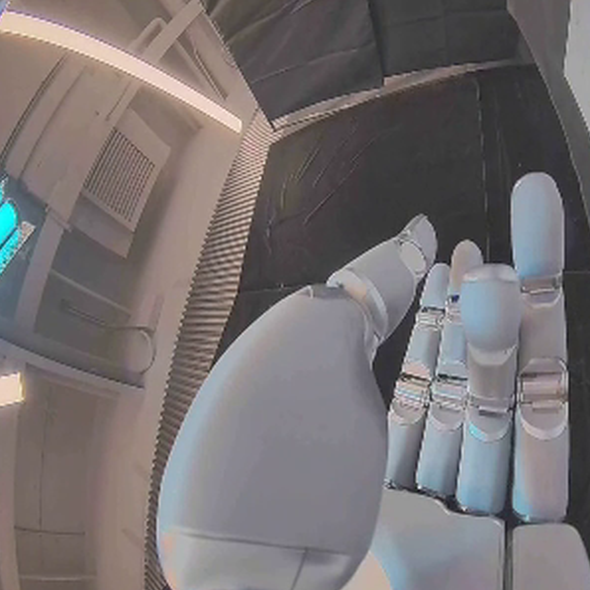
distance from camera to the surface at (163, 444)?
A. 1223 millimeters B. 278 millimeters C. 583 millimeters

A

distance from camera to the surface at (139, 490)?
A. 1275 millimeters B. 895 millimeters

A

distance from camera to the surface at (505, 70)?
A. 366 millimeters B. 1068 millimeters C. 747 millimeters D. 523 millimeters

C

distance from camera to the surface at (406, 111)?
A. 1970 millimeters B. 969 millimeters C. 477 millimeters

B

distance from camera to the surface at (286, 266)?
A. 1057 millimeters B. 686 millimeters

A

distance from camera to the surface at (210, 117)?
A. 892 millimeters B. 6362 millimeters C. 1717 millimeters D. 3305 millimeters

C

